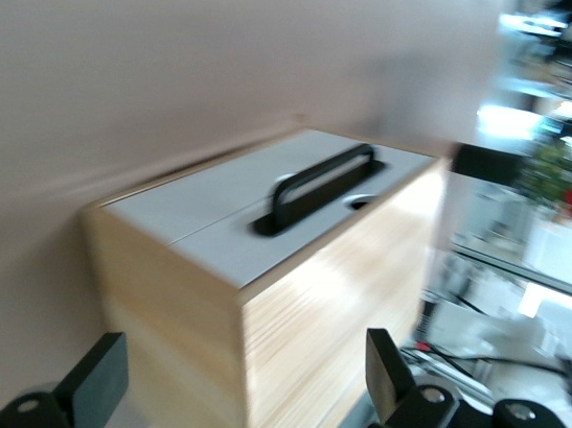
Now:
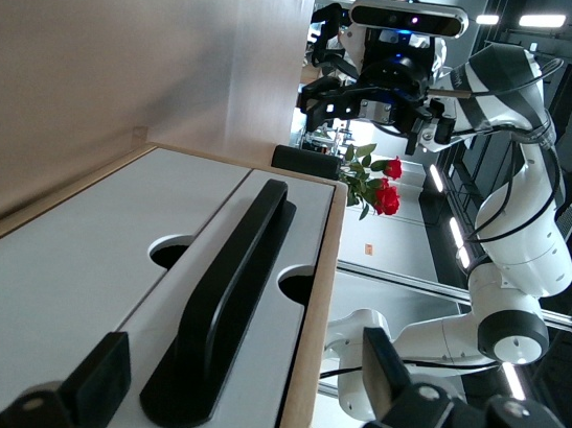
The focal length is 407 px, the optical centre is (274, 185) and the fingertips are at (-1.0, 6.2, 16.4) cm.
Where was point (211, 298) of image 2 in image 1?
[284, 185]
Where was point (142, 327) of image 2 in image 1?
[260, 206]
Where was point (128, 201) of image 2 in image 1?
[276, 157]
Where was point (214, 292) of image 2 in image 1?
[287, 183]
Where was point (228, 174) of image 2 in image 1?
[345, 144]
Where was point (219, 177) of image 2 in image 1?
[338, 146]
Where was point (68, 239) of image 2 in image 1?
[237, 171]
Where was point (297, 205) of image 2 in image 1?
[387, 164]
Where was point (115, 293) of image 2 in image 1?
[251, 194]
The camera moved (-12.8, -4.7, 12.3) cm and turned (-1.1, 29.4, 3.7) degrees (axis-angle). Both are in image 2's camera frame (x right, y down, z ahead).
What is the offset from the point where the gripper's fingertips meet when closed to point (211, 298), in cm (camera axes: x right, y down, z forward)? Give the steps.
Same point in image 1: (284, 185)
Lens distortion: small
Corrected for the turn = (284, 185) rotated by (1.1, -29.4, -3.7) degrees = (57, 183)
Disparity in x = 57 - 211 = -154 px
Pixels from centre = 57 - 274 = -217 px
Depth = (focal length · move right - pixels from centre · move ahead) / disparity = (407 · (-12.8) - (-217) · 12.3) / (-154) = (-5209.6 - (-2669.1)) / (-154) = -2540.5 / (-154) = 16.5 cm
Right of the camera = (x - centre x) · depth / focal length = (211 - 274) · 16.5 / 407 = -2.6 cm
Down from the camera = (y - centre y) · depth / focal length = (298 - 185) · 16.5 / 407 = 4.6 cm
From the fingertips = (right, down, depth) - fingertips = (-2.6, 4.6, 16.5) - (-1.0, 6.2, 16.4) = (-1.6, -1.6, 0.1) cm
Between the fingers? maybe
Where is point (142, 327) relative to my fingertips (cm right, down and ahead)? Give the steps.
Same point in image 1: (260, 206)
Lens distortion: small
Corrected for the turn = (260, 206) rotated by (1.1, -29.4, -3.7) degrees = (28, 210)
Disparity in y = 210 - 327 = -117 px
Pixels from centre = 210 - 185 = 25 px
Depth = (focal length · move down - pixels from centre · move ahead) / disparity = (407 · (-4.7) - 25 · 12.3) / (-117) = (-1912.9 - 307.5) / (-117) = -2220.4 / (-117) = 19.0 cm
Right of the camera = (x - centre x) · depth / focal length = (142 - 274) · 19.0 / 407 = -6.2 cm
Down from the camera = (y - centre y) · depth / focal length = (327 - 185) · 19.0 / 407 = 6.6 cm
From the fingertips = (right, down, depth) - fingertips = (-6.2, 6.6, 19.0) - (-1.0, 6.2, 16.4) = (-5.2, 0.4, 2.6) cm
Between the fingers? no
